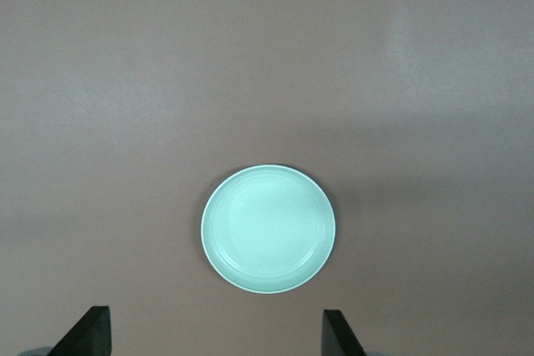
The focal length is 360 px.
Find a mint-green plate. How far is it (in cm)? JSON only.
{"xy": [268, 221], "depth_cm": 55.7}
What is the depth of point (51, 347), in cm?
60.3
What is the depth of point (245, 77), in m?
0.519
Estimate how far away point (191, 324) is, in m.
0.596
